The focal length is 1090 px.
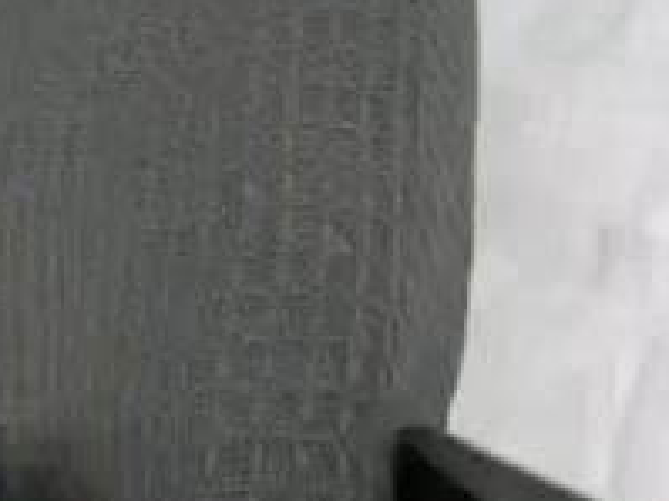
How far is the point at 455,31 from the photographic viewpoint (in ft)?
0.401

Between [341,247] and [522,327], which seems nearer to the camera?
[341,247]

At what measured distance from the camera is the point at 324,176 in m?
0.107

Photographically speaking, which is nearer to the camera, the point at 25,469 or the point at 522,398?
the point at 25,469

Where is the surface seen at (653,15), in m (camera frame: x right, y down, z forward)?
(0.055, -0.042, 0.213)

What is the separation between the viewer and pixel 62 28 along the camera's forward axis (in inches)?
5.03

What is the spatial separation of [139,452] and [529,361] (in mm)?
88

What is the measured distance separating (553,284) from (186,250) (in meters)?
0.088

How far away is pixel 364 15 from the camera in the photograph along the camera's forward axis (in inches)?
4.57

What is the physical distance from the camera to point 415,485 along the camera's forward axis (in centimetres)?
10.3

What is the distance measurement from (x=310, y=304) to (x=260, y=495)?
0.018 m

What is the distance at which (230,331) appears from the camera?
0.101 meters

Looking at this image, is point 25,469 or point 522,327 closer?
point 25,469

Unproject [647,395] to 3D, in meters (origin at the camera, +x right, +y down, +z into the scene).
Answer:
(0.046, 0.022, 0.177)

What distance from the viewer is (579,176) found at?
0.626 ft

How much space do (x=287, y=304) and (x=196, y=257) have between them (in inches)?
0.41

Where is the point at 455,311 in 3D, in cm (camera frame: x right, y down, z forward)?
(1.1, 0.6, 11.3)

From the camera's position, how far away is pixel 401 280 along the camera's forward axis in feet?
0.345

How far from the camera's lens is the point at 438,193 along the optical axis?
113 mm
